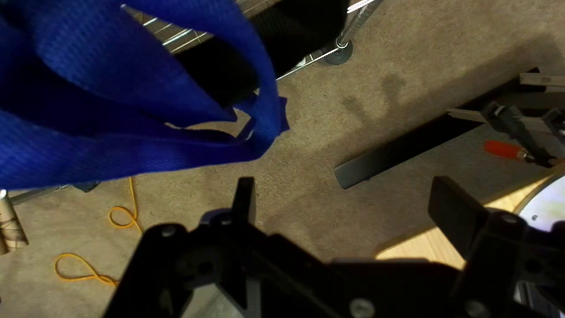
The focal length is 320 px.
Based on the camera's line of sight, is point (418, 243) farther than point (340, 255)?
No

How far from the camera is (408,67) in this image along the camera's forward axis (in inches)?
40.16

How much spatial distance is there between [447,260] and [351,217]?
0.741m

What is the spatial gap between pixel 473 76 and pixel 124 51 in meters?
1.130

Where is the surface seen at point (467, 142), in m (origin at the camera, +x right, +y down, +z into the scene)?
(0.592, -0.054, 1.049)

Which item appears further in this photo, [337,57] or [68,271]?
[68,271]

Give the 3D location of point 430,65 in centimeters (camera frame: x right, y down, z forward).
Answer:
(45.5, -29.5, 101.5)

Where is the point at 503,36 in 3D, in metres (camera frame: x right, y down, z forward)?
(0.665, -0.375, 0.985)

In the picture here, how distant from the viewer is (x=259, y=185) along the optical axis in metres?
1.139

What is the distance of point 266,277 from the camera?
0.292ft

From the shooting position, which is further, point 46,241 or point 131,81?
point 46,241

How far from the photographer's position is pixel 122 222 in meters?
1.191

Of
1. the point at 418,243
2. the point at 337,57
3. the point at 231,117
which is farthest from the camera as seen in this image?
the point at 337,57

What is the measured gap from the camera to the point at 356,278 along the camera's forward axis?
0.277 ft

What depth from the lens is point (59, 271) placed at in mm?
1238

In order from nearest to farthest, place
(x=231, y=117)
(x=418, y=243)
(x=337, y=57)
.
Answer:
(x=231, y=117) → (x=418, y=243) → (x=337, y=57)

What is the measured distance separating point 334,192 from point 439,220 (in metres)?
0.973

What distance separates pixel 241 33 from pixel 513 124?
408mm

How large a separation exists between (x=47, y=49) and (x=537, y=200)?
0.444 m

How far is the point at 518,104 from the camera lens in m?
0.778

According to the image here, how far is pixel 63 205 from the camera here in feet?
3.910

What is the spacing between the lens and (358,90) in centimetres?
104.4

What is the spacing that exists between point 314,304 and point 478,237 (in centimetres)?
5.8
